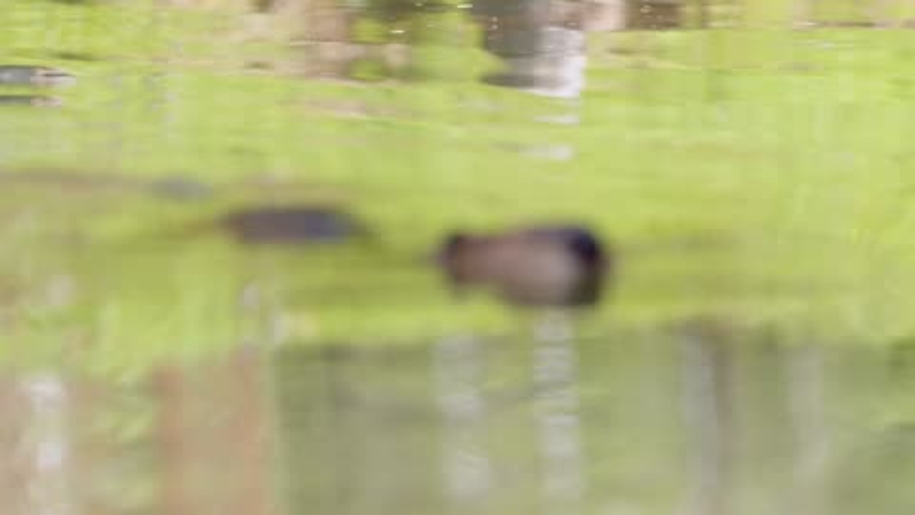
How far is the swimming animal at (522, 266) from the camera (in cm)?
1108.6
